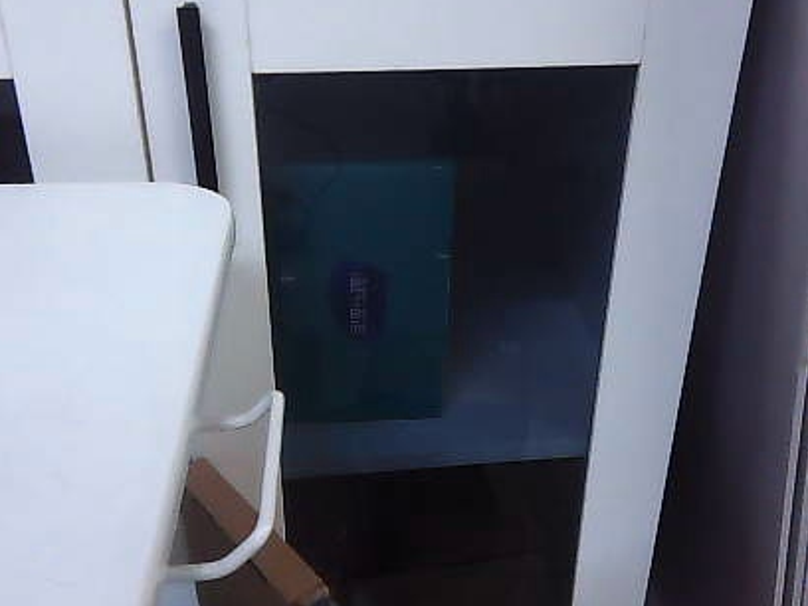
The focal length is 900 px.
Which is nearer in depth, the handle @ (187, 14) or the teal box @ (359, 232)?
The handle.
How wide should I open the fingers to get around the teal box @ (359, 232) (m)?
0.132 m.
